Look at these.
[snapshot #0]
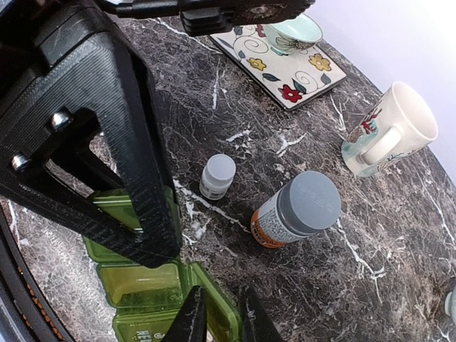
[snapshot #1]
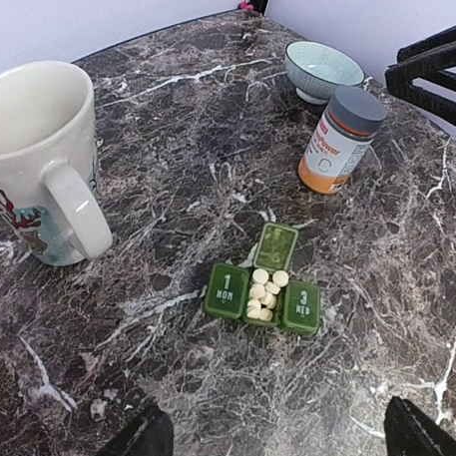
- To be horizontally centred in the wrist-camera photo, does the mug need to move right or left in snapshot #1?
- right
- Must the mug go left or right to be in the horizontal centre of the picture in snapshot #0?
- left
